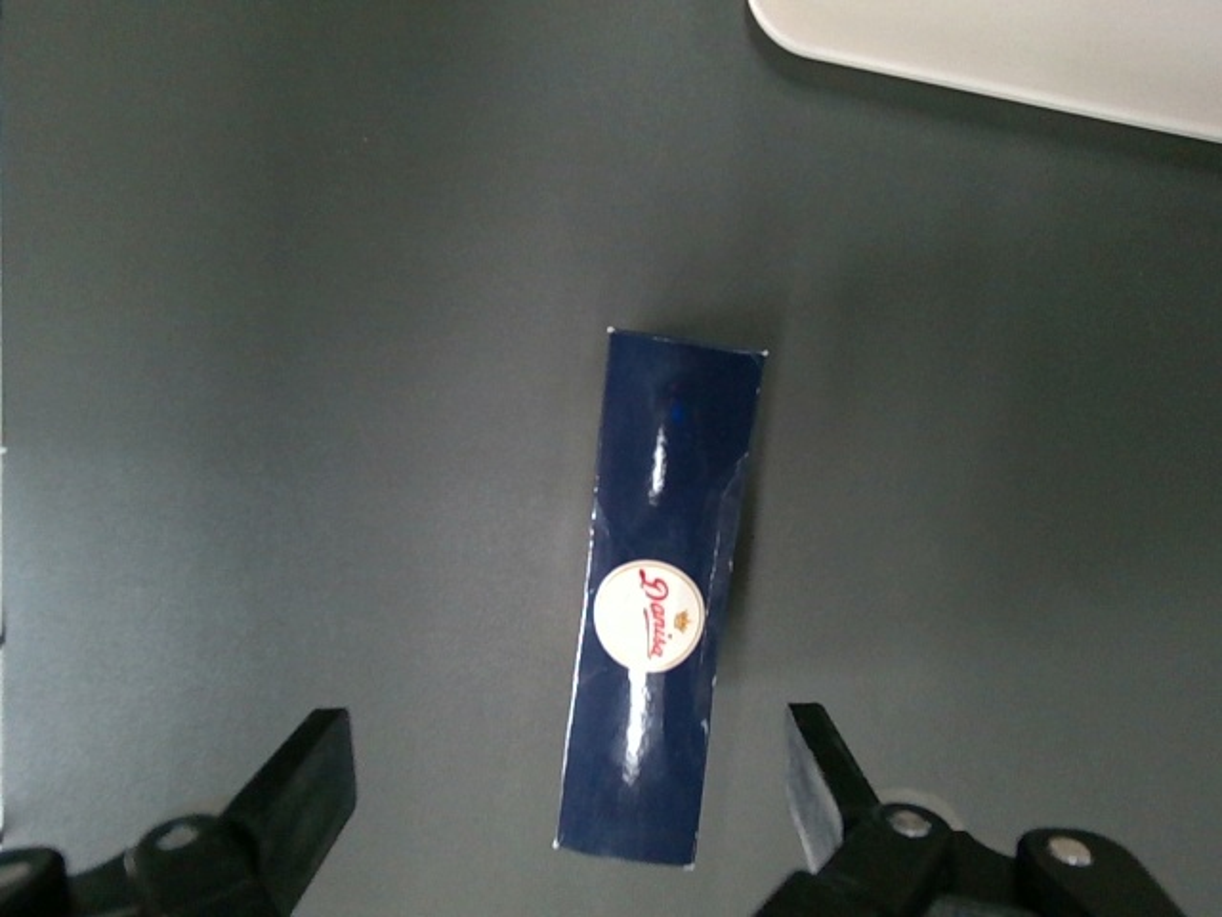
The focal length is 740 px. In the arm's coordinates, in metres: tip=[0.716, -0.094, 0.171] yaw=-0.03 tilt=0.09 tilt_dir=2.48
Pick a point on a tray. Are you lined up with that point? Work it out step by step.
Tray: pixel (993, 48)
Where the gripper would land: (580, 647)
Error right in the image ≈ 0.146 m
Error up in the image ≈ 0.193 m
Image right, in the arm's axes = (cos(yaw), sin(yaw)) = (cos(-0.03), sin(-0.03)) = (1.000, -0.030)
Image up, in the arm's axes = (-sin(yaw), cos(yaw)) = (0.030, 1.000)
Move = error right × image right + error up × image up = 0.146 × (1.000, -0.030) + 0.193 × (0.030, 1.000) = (0.152, 0.189) m
New position = tip + move = (0.716, -0.094) + (0.152, 0.189) = (0.868, 0.095) m
Length of the move = √(0.152² + 0.189²) = 0.243 m
Lined up (within 0.02 m)? 0.243 ≥ 0.02, so no
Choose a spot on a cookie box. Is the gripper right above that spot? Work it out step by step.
Cookie box: pixel (661, 595)
Where the gripper would land: (580, 647)
Error right in the image ≈ 0.022 m
Error up in the image ≈ 0.016 m
Image right, in the arm's axes = (cos(yaw), sin(yaw)) = (cos(-0.03), sin(-0.03)) = (1.000, -0.030)
Image up, in the arm's axes = (-sin(yaw), cos(yaw)) = (0.030, 1.000)
Move = error right × image right + error up × image up = 0.022 × (1.000, -0.030) + 0.016 × (0.030, 1.000) = (0.022, 0.015) m
New position = tip + move = (0.716, -0.094) + (0.022, 0.015) = (0.738, -0.079) m
Length of the move = √(0.022² + 0.015²) = 0.027 m
Lined up (within 0.02 m)? 0.027 ≥ 0.02, so no
